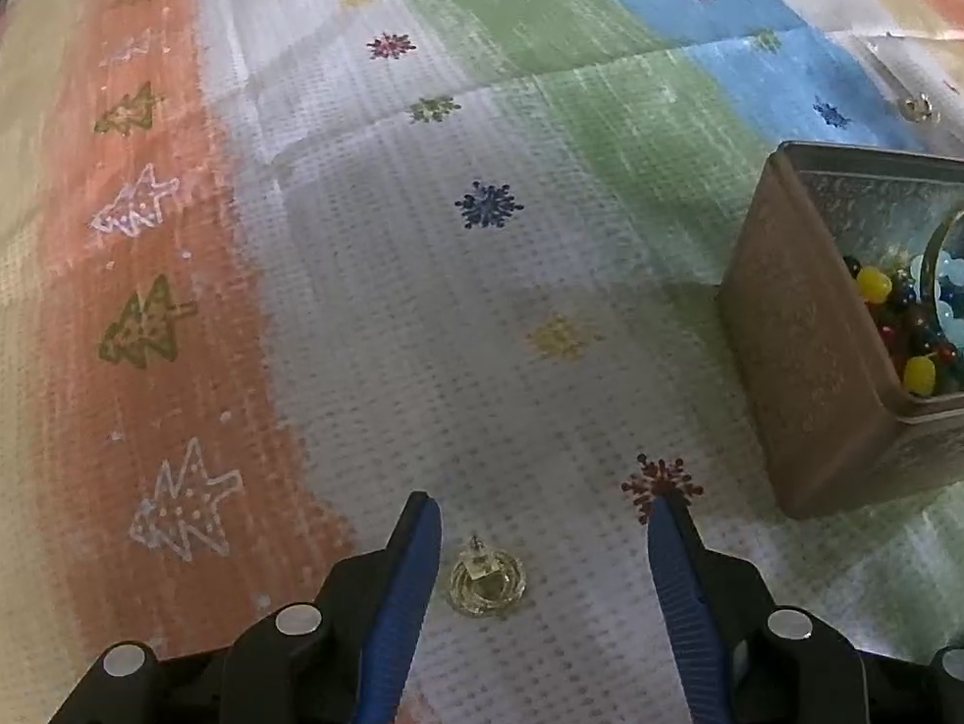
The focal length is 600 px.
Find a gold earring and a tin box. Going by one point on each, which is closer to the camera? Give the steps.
Gold earring: pixel (486, 580), depth ≈ 15.6 cm
Tin box: pixel (940, 344), depth ≈ 19.1 cm
Compare the depths: 15.6 < 19.1
Closer: gold earring
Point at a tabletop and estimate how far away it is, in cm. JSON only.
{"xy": [297, 265], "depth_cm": 19.7}
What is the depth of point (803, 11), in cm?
31.7
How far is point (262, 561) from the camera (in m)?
0.15
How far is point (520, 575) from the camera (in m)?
0.16
